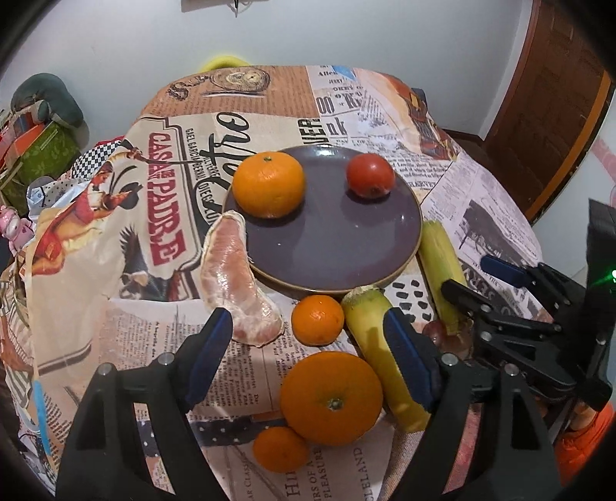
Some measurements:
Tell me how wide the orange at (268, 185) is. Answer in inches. ~2.6in
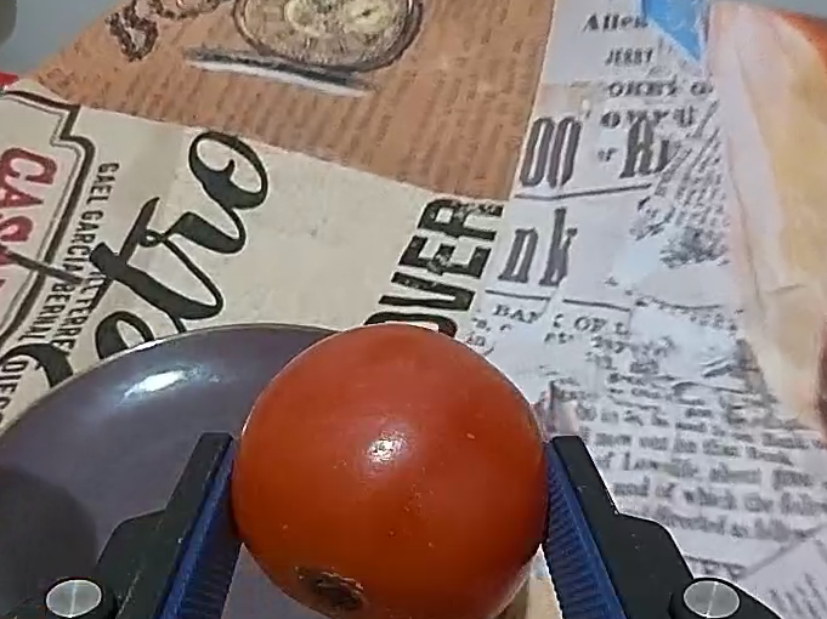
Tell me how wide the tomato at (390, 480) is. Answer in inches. ~1.8in
